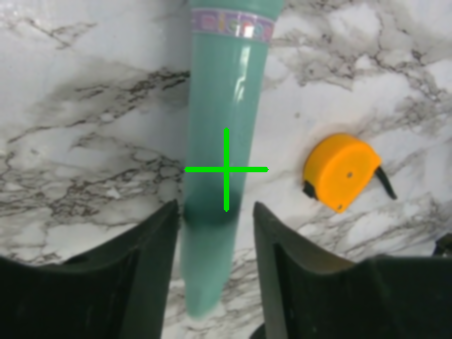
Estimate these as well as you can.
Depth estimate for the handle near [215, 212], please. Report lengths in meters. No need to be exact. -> 0.14 meters or so.
